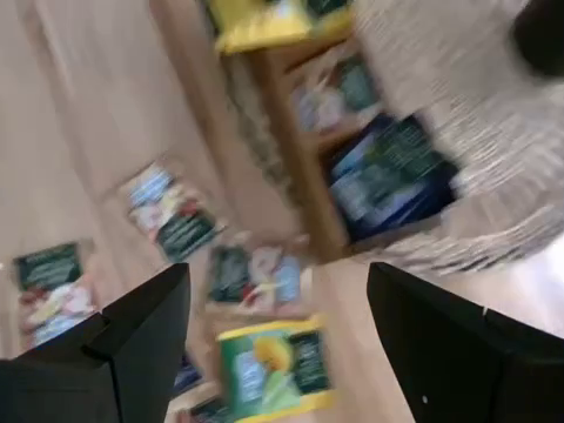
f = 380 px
Input: Please find the distance between the yellow lemon-lime sachet at (279, 387) and the gripper's fingertips.
Output: 19.3 cm
